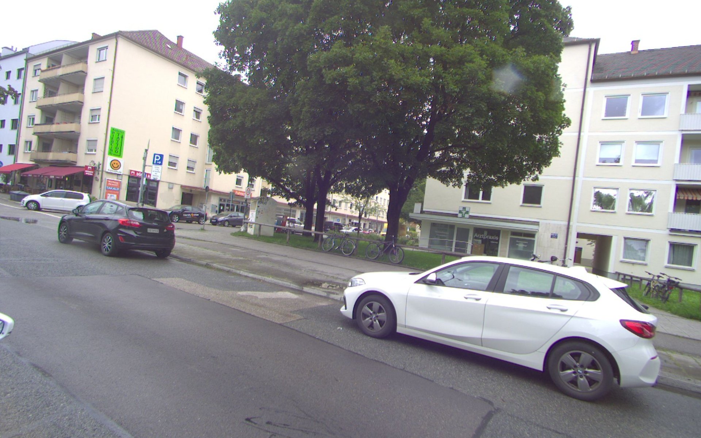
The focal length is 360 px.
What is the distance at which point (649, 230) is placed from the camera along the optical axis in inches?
874

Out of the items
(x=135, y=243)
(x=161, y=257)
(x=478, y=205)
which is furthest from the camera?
(x=478, y=205)

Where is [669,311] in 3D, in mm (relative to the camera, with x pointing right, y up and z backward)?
(9516, -2399, -10818)

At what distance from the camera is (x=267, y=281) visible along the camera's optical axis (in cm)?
904

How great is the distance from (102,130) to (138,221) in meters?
29.1

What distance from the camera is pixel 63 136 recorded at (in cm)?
3611

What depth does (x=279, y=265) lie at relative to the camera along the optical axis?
11455 mm

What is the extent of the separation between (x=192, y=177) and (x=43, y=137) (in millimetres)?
16179

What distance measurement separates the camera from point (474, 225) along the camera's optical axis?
27294 mm

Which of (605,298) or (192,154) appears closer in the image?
(605,298)

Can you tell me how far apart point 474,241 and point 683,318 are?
58.2 feet

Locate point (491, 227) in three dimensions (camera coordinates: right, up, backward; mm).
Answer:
(10299, 76, -26654)

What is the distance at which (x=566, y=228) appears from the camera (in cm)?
2435

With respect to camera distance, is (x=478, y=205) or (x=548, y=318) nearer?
(x=548, y=318)

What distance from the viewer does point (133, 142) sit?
3336cm

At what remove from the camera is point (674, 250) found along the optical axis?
71.6 ft

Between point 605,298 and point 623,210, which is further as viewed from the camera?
point 623,210

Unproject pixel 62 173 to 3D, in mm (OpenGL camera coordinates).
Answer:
(-25531, 4714, -31755)

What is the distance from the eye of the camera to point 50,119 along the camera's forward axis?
3961cm

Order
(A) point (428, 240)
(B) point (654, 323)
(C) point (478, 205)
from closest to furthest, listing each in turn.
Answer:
(B) point (654, 323) < (C) point (478, 205) < (A) point (428, 240)

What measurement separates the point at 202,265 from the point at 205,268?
529 mm

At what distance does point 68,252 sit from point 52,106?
124 ft

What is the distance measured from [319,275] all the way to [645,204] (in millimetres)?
22910
